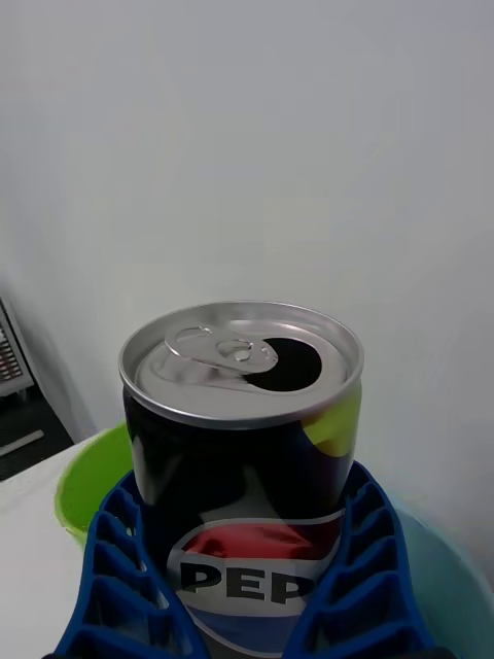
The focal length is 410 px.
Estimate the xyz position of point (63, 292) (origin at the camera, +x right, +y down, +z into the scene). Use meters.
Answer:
(-0.370, -0.082, 0.832)

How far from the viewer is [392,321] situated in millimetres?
215

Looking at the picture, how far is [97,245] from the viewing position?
56.8cm

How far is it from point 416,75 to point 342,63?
0.040 meters

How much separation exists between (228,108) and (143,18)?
11.2cm

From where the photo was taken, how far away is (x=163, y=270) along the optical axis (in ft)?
1.393

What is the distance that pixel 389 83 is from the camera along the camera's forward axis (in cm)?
17.1

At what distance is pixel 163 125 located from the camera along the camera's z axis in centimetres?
32.3

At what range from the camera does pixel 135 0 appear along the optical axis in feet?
0.953

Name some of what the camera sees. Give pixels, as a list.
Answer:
- can (245, 454)

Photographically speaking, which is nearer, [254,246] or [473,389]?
[473,389]

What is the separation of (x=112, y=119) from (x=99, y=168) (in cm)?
8.3

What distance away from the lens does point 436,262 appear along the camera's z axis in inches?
7.21

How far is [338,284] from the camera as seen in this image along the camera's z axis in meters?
0.236

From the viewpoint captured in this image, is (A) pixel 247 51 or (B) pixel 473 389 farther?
(A) pixel 247 51

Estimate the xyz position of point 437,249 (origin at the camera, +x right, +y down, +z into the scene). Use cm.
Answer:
(8.8, -3.7, 18.1)

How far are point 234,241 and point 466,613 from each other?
25.8 cm

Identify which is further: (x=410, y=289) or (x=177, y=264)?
(x=177, y=264)
